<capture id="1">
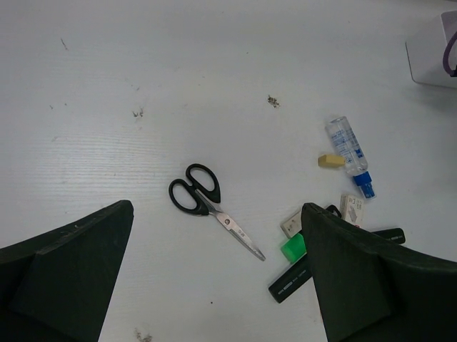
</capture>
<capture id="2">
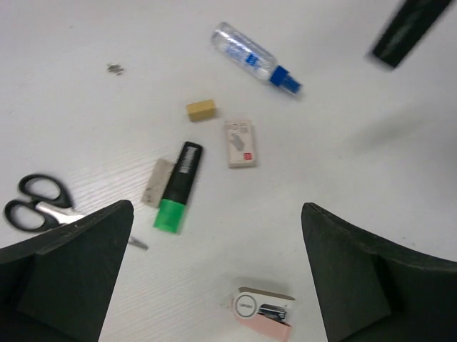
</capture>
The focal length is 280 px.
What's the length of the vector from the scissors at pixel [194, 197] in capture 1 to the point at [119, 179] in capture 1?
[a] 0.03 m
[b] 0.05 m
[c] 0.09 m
[c]
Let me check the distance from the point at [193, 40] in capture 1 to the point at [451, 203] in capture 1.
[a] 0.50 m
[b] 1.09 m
[a]
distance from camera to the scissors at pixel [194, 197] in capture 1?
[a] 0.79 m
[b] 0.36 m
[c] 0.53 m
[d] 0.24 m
[b]
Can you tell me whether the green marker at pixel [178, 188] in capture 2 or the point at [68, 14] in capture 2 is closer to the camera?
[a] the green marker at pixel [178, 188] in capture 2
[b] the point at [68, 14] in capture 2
[a]
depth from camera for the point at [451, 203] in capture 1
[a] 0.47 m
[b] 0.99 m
[a]
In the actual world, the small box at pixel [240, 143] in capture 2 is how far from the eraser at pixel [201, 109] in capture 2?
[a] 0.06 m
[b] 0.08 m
[a]
